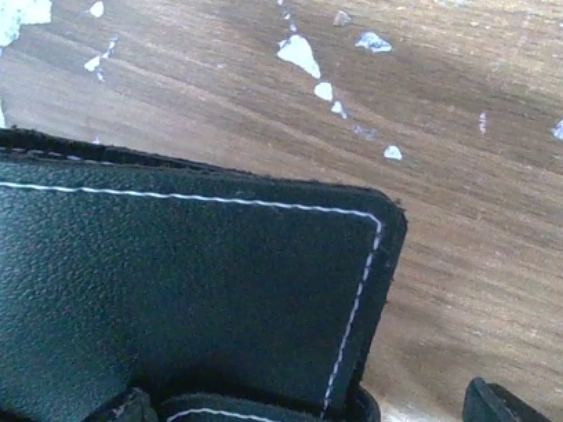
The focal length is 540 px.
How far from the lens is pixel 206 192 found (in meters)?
0.076

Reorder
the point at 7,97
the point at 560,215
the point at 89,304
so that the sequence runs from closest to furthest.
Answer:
the point at 89,304, the point at 560,215, the point at 7,97

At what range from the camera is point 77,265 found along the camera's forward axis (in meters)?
0.076

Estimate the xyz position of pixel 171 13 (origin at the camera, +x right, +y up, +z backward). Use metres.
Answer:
(-0.030, 0.055, -0.153)

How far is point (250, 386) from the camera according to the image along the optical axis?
0.085 metres

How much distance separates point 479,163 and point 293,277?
0.193 ft

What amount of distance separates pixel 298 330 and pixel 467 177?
58 millimetres

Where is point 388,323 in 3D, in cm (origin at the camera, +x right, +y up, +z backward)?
(2.5, -2.7, -12.5)

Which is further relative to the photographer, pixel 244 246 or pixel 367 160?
pixel 367 160

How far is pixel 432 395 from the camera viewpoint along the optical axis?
121 mm

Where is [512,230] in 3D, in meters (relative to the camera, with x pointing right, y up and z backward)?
(0.050, -0.004, -0.114)

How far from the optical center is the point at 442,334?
120 millimetres

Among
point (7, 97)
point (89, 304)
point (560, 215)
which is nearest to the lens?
point (89, 304)

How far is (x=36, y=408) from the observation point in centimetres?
8.6

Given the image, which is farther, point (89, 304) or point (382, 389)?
point (382, 389)

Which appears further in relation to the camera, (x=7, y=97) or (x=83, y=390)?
(x=7, y=97)

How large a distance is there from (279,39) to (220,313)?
0.272 feet

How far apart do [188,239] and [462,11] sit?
0.275 feet

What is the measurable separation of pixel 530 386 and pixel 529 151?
51 mm

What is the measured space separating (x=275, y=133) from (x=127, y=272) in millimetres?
71

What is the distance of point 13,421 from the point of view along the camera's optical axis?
0.287 feet

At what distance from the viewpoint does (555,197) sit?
111mm

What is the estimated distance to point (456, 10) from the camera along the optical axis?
121 mm
